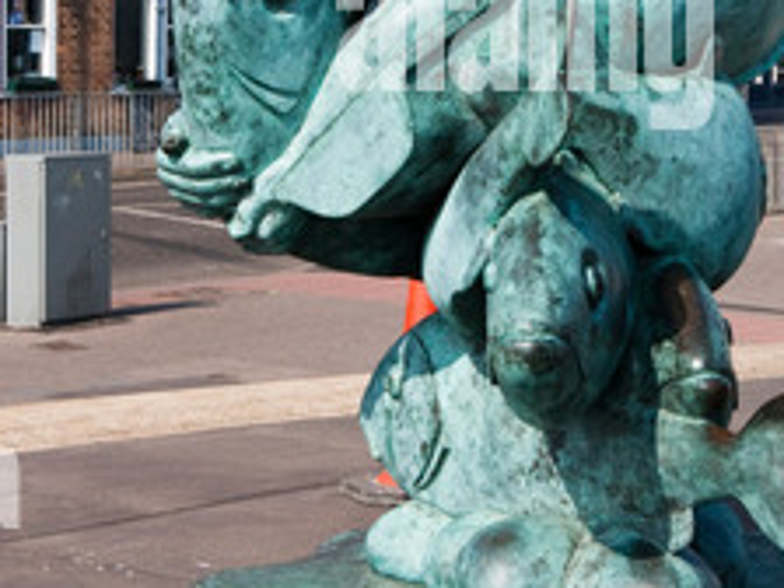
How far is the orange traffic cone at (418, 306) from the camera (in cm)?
752.5
